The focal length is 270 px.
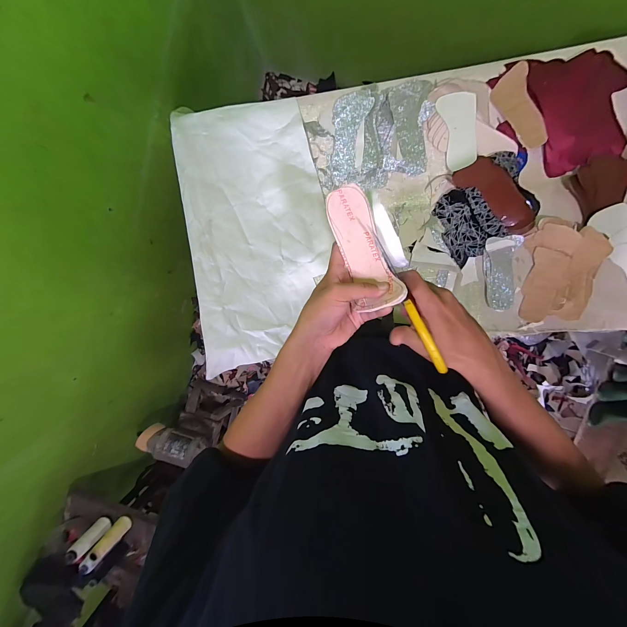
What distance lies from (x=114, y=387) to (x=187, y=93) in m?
1.052

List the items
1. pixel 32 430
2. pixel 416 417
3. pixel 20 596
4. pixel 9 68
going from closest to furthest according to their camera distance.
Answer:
pixel 416 417 → pixel 9 68 → pixel 32 430 → pixel 20 596

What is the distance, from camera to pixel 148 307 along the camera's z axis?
104.3cm

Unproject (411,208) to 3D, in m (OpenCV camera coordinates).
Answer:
(0.234, -0.250, 0.637)

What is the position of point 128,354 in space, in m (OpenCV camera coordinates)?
(-0.691, 0.154, 1.002)

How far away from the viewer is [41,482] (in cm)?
76.5

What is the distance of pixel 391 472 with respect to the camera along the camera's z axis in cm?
23.5

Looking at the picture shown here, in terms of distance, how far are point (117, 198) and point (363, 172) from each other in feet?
2.256

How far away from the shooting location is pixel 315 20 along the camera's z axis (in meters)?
1.011

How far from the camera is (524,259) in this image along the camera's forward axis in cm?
62.6

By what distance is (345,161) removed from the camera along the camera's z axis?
0.627 metres

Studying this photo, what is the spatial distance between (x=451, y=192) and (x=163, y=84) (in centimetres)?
87.0

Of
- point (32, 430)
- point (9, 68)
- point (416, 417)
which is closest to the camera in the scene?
point (416, 417)

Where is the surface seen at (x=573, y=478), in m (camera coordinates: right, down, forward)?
(0.301, 0.190, 0.309)

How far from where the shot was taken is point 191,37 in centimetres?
83.6

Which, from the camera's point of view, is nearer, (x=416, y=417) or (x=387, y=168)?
(x=416, y=417)

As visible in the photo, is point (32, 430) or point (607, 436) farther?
point (607, 436)

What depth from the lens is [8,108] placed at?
494 mm

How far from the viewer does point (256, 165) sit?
0.659 metres

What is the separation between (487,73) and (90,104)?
888mm

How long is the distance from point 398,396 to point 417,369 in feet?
0.264

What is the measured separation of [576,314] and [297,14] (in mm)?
1359

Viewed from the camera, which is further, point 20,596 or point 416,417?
point 20,596
